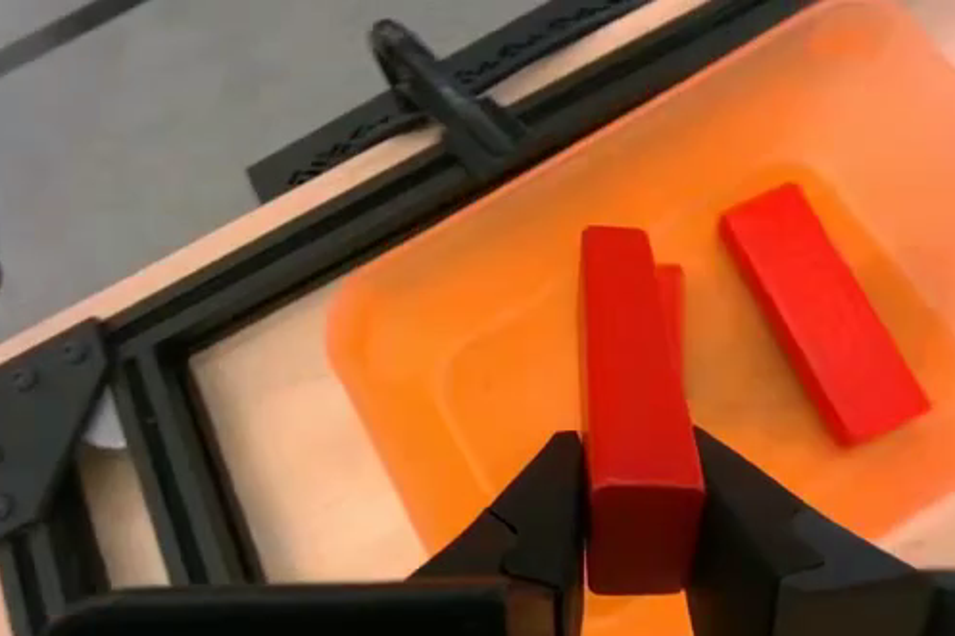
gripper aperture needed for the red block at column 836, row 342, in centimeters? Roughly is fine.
3 cm

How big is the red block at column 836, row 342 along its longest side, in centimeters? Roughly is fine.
9 cm

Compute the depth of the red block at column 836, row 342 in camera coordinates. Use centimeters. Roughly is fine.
20 cm

